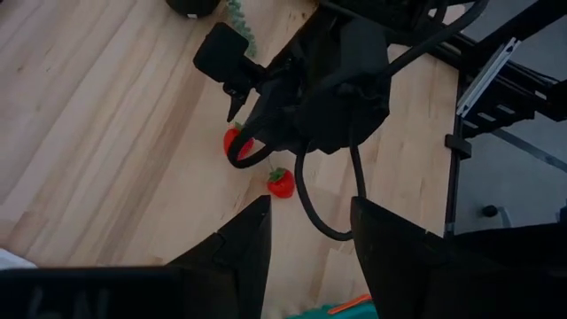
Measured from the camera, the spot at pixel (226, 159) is 0.407 m away.
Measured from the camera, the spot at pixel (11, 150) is 0.334 m away.
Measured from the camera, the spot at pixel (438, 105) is 0.569 m away.
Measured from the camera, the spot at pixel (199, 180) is 0.389 m away.
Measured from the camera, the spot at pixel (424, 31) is 0.215 m away.
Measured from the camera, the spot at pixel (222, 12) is 0.471 m away.
